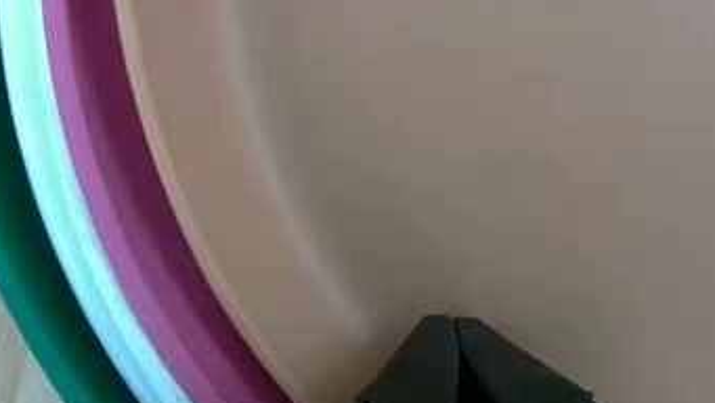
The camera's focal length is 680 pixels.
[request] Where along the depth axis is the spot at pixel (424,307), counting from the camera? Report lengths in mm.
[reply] Roughly 108 mm
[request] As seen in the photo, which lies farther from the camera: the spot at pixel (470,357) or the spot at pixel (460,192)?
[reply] The spot at pixel (460,192)
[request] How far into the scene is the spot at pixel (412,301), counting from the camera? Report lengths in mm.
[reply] Roughly 108 mm
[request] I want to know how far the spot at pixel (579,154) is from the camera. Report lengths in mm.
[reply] Roughly 108 mm
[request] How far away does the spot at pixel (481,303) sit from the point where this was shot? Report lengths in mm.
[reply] Roughly 108 mm
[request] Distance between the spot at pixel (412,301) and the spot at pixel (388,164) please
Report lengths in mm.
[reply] Roughly 22 mm
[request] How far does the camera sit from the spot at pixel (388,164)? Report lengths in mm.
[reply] Roughly 108 mm
